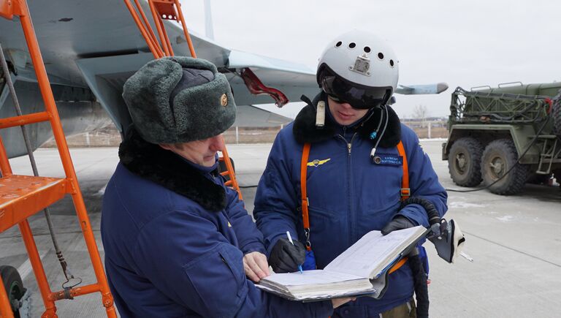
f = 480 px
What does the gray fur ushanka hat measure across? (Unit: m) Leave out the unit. 0.26
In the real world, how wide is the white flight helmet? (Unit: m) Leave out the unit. 0.24
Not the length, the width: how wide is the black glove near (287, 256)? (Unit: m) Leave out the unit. 0.11
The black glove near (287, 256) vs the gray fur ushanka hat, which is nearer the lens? gray fur ushanka hat
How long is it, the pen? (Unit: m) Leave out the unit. 0.14
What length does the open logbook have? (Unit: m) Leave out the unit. 0.45
